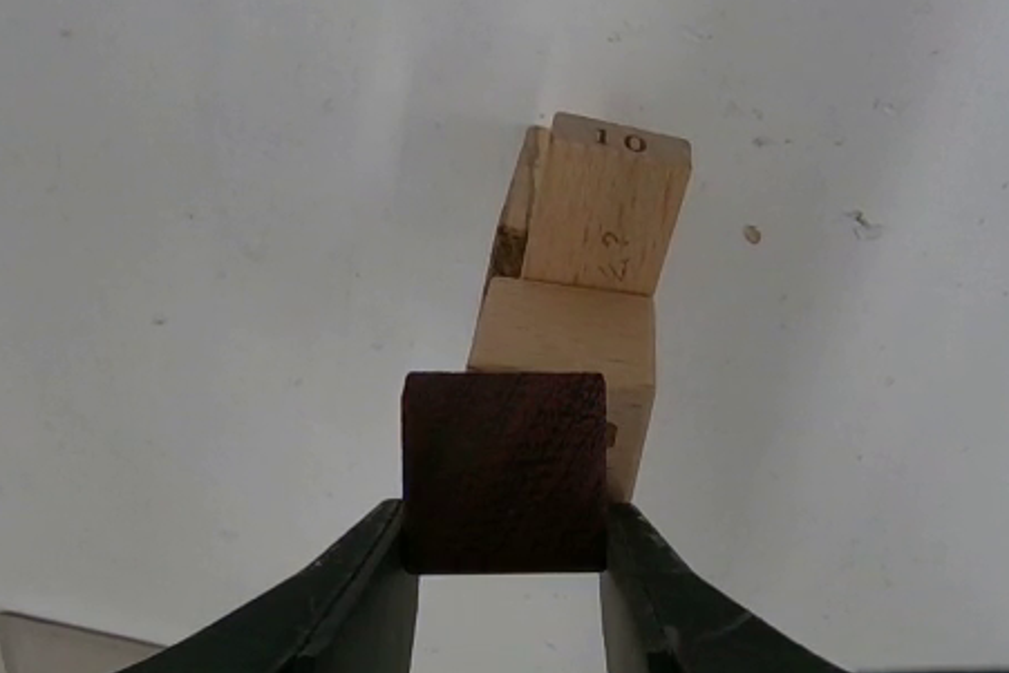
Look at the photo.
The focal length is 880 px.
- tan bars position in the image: (580, 267)
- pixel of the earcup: Not in view.
